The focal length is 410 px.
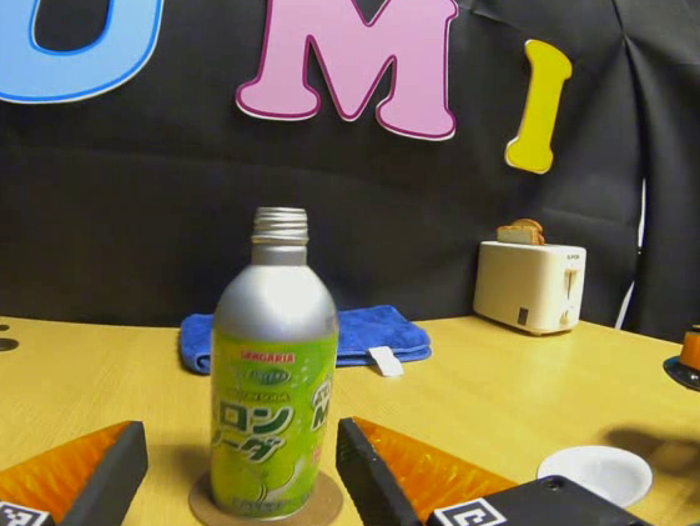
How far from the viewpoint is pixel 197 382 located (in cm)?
34.9

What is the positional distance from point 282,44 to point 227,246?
0.962 feet

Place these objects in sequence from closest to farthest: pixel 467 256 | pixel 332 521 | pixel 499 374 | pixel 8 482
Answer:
pixel 8 482
pixel 332 521
pixel 499 374
pixel 467 256

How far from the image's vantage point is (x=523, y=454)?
25.9cm

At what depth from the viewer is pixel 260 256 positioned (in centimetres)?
16.9

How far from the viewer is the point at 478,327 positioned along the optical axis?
0.651 metres

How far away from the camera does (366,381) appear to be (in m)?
0.407

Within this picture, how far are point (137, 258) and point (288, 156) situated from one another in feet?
0.769

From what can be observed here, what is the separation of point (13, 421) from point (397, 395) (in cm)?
34.2

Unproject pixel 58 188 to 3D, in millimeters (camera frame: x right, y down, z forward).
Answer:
(-325, -96, 354)

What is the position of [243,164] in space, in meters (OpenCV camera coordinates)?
(-0.122, -0.133, 0.445)

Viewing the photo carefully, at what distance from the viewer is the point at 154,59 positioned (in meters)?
0.349

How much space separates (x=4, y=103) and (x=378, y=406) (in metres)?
0.541

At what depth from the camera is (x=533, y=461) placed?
0.249 m

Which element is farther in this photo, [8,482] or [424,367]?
[424,367]

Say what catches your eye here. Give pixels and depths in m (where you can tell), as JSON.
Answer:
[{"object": "white toaster", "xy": [529, 286], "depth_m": 0.618}, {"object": "bottle", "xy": [273, 374], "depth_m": 0.157}, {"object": "blue towel", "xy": [367, 336], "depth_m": 0.502}, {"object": "white teacup", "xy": [594, 474]}, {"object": "round coaster", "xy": [267, 524], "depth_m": 0.170}]

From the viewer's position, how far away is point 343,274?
0.572m

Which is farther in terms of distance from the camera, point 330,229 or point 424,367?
point 330,229
